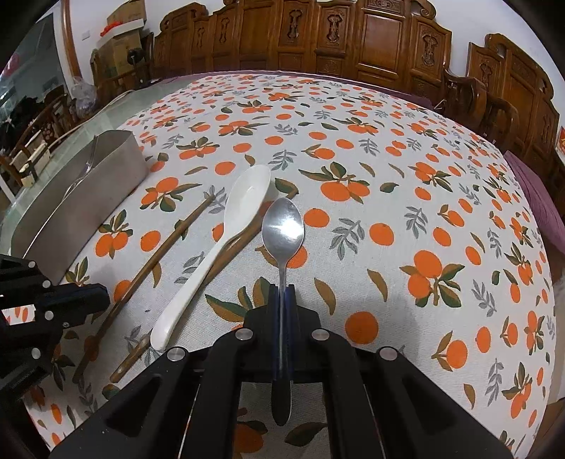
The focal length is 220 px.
### The spot at pixel (335, 234) is how far from the camera (inches)? A rough figure will do. Leave out the unit.
6

### please estimate depth for the spot at pixel (261, 415)
In inches, please. A rough figure will do. Leave out the unit.
3

### So how far away from us is the spot at pixel (173, 274) in this picture (inches)? A rough figure will do. Leave out the unit.
6

### Tell me which of the spot at pixel (323, 91) and the spot at pixel (112, 260) sits nearer to the lens.
spot at pixel (112, 260)

### Of the spot at pixel (449, 225) and the spot at pixel (191, 180), which is a longer way from the camera?
spot at pixel (191, 180)

### Determine the distance from the spot at pixel (323, 91) to the spot at pixel (191, 180). In inches, please. A rough figure will do. Leave out the unit.
13

